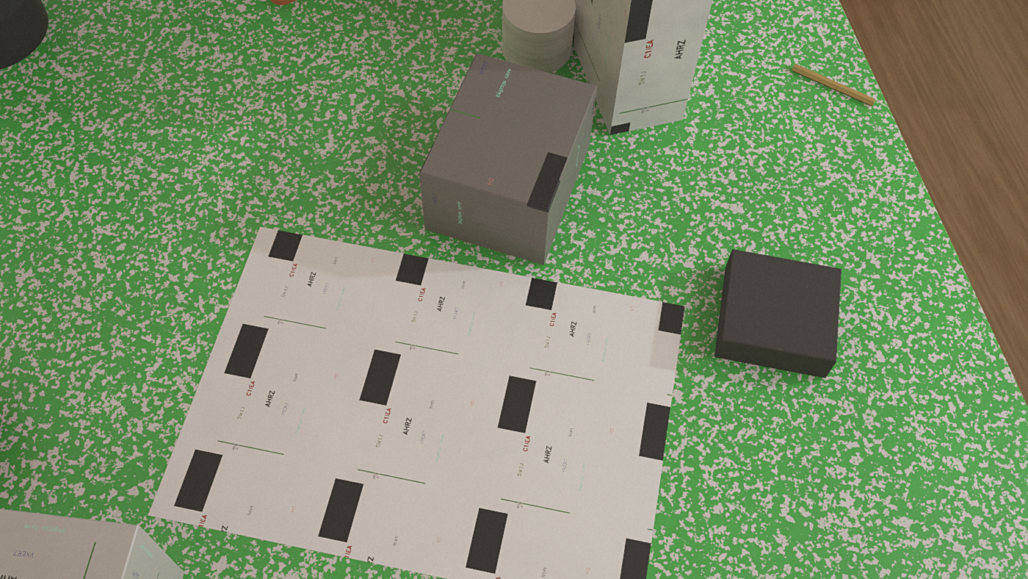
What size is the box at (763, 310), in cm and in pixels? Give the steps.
True size: about 7.5 cm
Opposite edges: (721, 303), (838, 324)
Size in the image = sqrt((838 - 721)^2 + (324 - 303)^2) = 119 px
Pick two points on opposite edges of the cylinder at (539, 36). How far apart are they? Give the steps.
True size: about 5.2 cm
Opposite edges: (502, 36), (572, 36)
Size in the image = 572 - 502 = 70 px
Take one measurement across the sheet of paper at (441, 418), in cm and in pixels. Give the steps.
True size: about 29.7 cm
Opposite edges: (203, 374), (662, 460)
Size in the image = sqrt((662 - 203)^2 + (460 - 374)^2) = 467 px
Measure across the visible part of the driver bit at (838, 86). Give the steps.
True size: about 6.5 cm
Opposite edges: (793, 67), (873, 102)
Size in the image = sqrt((873 - 793)^2 + (102 - 67)^2) = 87 px
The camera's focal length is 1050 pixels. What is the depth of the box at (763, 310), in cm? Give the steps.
Distance from the camera = focal length * true size / size in the image = 1050 * 7.5 / 119 = 66.2 cm
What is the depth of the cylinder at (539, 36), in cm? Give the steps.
Distance from the camera = focal length * true size / size in the image = 1050 * 5.2 / 70 = 78.0 cm
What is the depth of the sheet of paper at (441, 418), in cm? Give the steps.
Distance from the camera = focal length * true size / size in the image = 1050 * 29.7 / 467 = 66.8 cm
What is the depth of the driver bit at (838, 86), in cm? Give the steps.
Distance from the camera = focal length * true size / size in the image = 1050 * 6.5 / 87 = 78.4 cm
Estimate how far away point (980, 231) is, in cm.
165.8
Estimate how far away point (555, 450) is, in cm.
65.5
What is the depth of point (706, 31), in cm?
83.1
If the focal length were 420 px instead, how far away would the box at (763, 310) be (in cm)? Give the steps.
Distance from the camera = focal length * true size / size in the image = 420 * 7.5 / 119 = 26.5 cm
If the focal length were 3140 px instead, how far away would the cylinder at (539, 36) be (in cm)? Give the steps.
Distance from the camera = focal length * true size / size in the image = 3140 * 5.2 / 70 = 233.3 cm
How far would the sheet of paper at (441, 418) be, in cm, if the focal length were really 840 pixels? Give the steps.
Distance from the camera = focal length * true size / size in the image = 840 * 29.7 / 467 = 53.4 cm
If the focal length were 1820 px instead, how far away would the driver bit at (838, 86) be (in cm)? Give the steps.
Distance from the camera = focal length * true size / size in the image = 1820 * 6.5 / 87 = 136.0 cm
